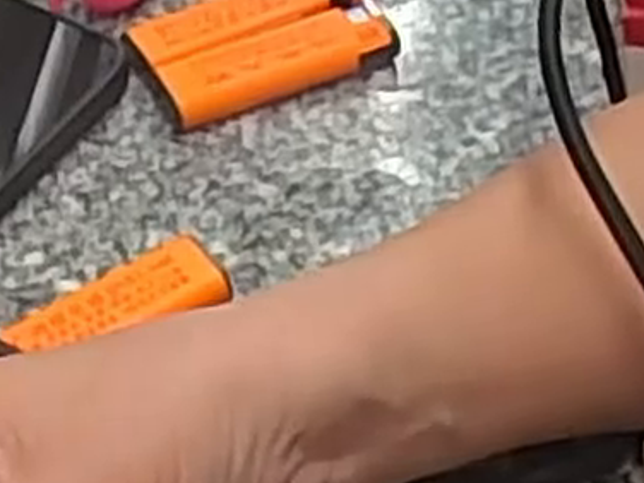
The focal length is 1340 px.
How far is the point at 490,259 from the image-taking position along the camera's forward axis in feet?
1.04

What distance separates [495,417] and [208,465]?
3.34 inches

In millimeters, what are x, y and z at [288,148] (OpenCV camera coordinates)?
(-11, -29, 422)

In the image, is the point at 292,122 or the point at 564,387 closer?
the point at 564,387

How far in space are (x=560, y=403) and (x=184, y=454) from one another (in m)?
0.11

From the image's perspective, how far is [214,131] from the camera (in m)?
0.42

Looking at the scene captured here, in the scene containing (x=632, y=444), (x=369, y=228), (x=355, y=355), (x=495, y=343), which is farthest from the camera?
(x=369, y=228)

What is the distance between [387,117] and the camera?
0.43 m

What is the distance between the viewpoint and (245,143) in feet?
1.38

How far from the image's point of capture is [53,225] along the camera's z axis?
39.6 centimetres

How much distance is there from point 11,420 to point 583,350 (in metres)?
0.14

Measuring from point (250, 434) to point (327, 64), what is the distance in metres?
0.20

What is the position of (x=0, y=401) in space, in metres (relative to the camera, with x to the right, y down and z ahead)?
(-0.063, 0.032, 0.260)

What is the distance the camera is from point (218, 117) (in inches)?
16.73

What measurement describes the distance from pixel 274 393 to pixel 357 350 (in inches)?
0.91

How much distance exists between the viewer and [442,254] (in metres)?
0.32

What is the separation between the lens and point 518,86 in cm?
44.6

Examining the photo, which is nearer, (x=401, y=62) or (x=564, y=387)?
(x=564, y=387)

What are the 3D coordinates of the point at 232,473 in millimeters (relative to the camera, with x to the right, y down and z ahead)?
(-17, 45, 259)

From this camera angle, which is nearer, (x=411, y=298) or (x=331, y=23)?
(x=411, y=298)

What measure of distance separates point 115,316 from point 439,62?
154 mm

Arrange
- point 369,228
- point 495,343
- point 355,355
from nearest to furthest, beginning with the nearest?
point 355,355, point 495,343, point 369,228

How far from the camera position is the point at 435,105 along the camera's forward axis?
439 mm
